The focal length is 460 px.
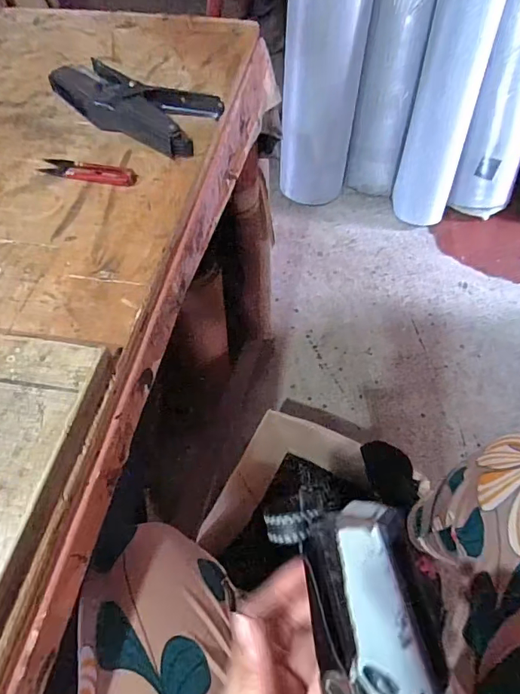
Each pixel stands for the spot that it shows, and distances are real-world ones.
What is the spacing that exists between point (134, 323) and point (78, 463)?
10.8cm

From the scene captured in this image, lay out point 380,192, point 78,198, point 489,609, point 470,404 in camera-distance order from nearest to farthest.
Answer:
point 489,609, point 78,198, point 470,404, point 380,192

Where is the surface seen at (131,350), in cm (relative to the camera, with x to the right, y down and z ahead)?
(-9.4, 0.2, 33.8)

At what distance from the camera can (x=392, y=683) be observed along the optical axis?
0.649 ft

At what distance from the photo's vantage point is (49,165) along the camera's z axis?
462 mm

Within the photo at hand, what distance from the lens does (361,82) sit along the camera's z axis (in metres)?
1.421

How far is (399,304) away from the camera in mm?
1392

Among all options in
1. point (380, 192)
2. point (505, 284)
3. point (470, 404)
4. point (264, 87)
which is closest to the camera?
point (264, 87)

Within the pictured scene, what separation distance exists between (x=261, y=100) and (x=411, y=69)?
972mm

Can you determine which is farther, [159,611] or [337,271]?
[337,271]

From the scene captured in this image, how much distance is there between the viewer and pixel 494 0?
1212 mm

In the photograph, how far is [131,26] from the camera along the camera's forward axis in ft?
2.092

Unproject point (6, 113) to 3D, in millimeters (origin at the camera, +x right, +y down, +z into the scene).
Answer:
(-286, -263, 523)

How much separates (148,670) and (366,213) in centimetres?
151.0

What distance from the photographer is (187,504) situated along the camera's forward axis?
92.3 centimetres

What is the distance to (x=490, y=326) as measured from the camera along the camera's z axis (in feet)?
4.345

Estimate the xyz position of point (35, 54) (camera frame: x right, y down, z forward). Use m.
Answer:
(-0.293, -0.380, 0.604)

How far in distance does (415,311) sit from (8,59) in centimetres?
113.9

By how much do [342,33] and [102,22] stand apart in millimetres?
871

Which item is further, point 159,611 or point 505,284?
point 505,284

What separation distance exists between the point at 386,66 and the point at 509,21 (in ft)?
1.071

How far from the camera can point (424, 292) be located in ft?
4.648
